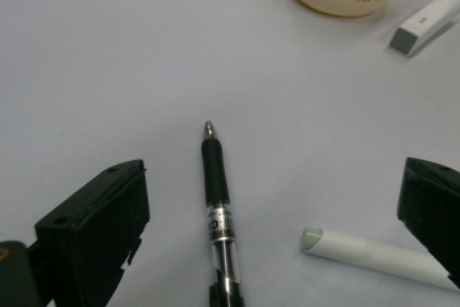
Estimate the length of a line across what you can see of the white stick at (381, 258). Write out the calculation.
Actual size: about 1.3 cm
Opposite edges: (378, 272), (385, 243)
Size in the image = sqrt((385 - 378)^2 + (272 - 243)^2) = 30 px
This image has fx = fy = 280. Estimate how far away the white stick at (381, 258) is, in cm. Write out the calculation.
Distance from the camera = focal length * actual size / size in the image = 280 * 1.3 / 30 = 12.1 cm
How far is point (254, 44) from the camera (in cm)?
22.5
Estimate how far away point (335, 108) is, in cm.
18.9
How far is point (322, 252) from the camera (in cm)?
12.8
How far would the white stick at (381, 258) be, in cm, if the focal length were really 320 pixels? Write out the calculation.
Distance from the camera = focal length * actual size / size in the image = 320 * 1.3 / 30 = 13.9 cm
